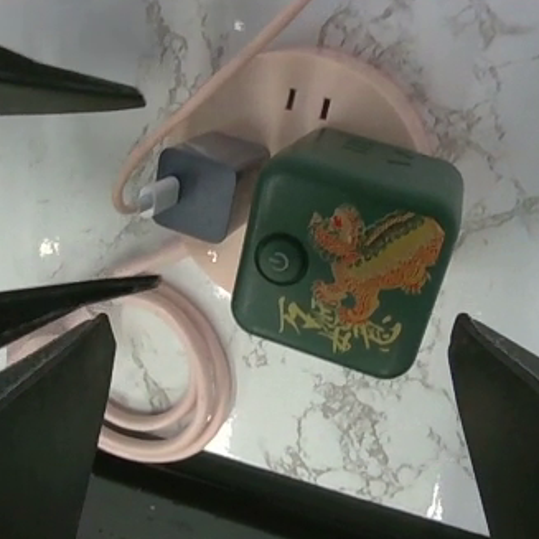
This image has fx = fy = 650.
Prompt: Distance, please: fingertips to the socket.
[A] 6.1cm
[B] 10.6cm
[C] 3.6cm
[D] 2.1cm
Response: B

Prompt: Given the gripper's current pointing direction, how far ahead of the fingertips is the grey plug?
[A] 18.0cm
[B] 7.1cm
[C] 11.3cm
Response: B

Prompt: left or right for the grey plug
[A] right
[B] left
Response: B

